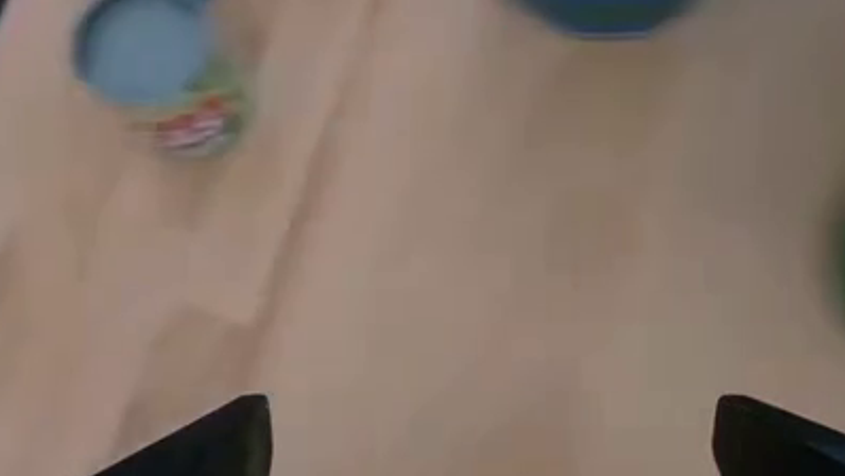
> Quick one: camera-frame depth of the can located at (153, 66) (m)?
0.301 metres
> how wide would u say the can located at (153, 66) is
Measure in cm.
5.4 centimetres
